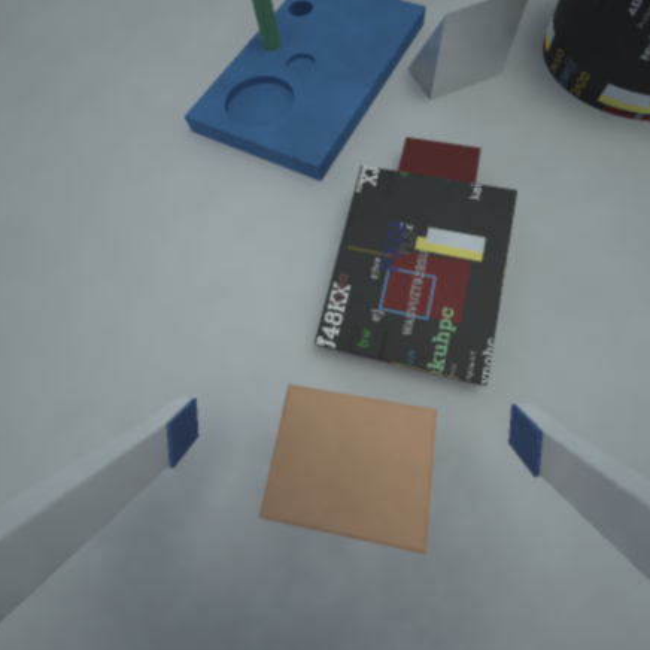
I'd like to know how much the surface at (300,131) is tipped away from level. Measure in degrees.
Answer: 0
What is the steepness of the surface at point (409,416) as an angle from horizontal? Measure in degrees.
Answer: 1
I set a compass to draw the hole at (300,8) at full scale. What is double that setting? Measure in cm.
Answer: 1.9
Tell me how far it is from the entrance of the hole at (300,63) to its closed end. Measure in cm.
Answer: 0.3
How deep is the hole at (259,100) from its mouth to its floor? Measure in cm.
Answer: 0.6
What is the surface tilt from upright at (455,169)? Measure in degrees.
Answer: 90
